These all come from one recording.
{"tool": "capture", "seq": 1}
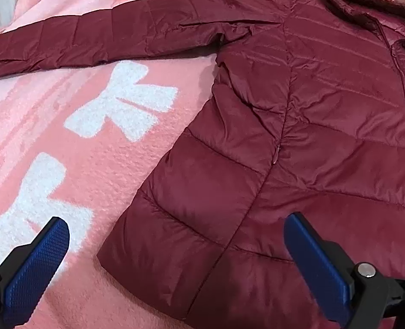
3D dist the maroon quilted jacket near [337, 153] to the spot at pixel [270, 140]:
6 centimetres
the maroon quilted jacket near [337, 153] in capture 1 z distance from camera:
20 centimetres
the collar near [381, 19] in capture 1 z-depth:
34 centimetres
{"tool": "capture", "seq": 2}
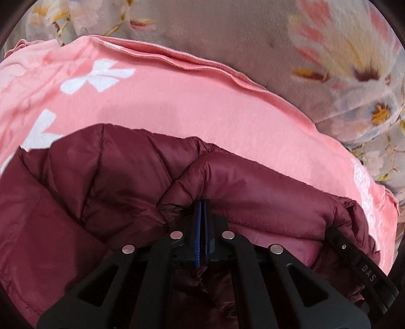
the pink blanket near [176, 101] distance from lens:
17 centimetres
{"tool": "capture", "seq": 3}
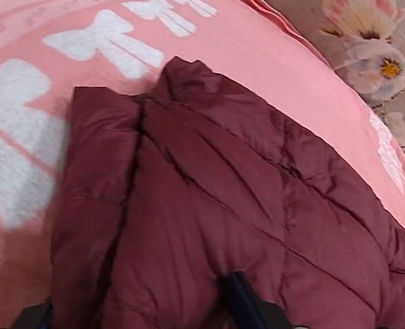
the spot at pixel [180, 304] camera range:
10 centimetres
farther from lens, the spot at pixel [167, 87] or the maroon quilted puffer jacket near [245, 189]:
the spot at pixel [167, 87]
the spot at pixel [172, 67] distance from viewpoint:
20 centimetres
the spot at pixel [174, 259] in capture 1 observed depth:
15 centimetres
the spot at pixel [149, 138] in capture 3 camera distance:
14 centimetres
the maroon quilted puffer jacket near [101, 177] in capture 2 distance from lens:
10 centimetres
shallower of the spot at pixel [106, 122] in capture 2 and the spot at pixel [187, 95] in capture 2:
the spot at pixel [106, 122] in capture 2
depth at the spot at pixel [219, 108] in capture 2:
18 centimetres
